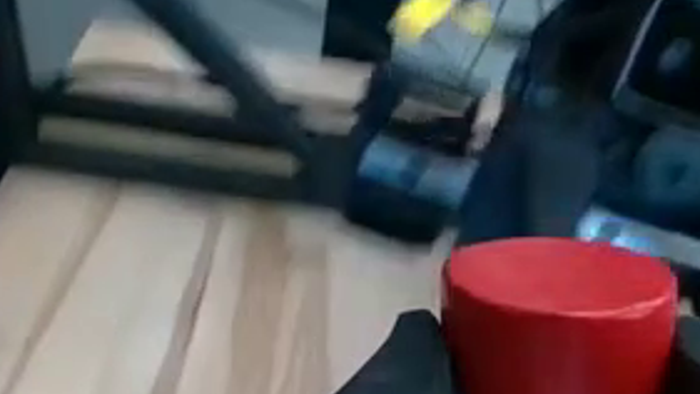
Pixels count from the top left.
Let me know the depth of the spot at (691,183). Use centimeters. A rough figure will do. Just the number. 22
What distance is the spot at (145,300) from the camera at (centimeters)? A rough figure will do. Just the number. 51
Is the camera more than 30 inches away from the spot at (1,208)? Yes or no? no
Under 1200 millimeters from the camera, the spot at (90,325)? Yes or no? yes
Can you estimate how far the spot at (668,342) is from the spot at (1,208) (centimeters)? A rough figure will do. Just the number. 52
